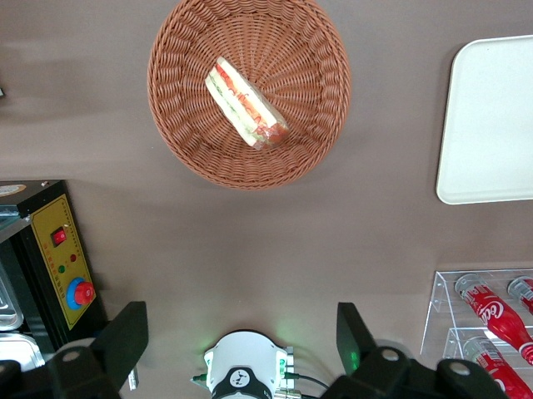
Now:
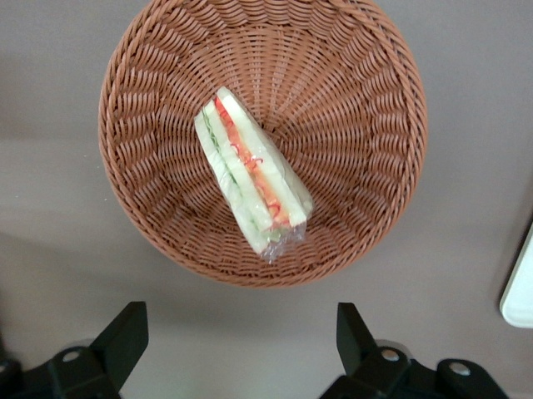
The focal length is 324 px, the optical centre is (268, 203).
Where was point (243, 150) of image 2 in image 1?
[236, 91]
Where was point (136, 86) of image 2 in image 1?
[167, 64]
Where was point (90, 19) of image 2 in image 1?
[133, 27]
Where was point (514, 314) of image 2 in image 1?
[448, 197]
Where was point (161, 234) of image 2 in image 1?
[193, 160]
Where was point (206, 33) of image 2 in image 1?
[205, 25]
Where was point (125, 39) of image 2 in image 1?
[159, 34]
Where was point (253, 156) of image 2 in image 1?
[242, 93]
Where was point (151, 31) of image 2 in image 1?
[173, 27]
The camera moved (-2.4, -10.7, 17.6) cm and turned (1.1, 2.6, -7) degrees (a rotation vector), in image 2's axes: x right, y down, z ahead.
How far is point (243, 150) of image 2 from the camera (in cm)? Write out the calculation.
Match in image 1: (236, 91)
Lens distortion: small
Corrected for the turn = (236, 91) rotated by (-1.1, -2.6, 7) degrees = (235, 93)
Parallax in y = 93 − 150 = -57 px
Pixels from centre = 93 − 203 = -110 px
Depth = (focal length × move down − pixels from centre × move ahead) / parallax = (324 × (-10.7) − (-110) × 17.6) / (-57) = (-3466.8 − (-1936)) / (-57) = -1530.8 / (-57) = 26.9 cm
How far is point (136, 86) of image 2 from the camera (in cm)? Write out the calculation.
Match in image 1: (167, 64)
Lens distortion: small
Corrected for the turn = (167, 64) rotated by (-1.1, -2.6, 7) degrees = (169, 57)
Parallax in x = 169 − 136 = 33 px
Pixels from centre = 169 − 268 = -99 px
Depth = (focal length × move right − pixels from centre × move ahead) / parallax = (324 × (-2.4) − (-99) × 17.6) / 33 = (-777.6 − (-1742.4)) / 33 = 964.8 / 33 = 29.2 cm
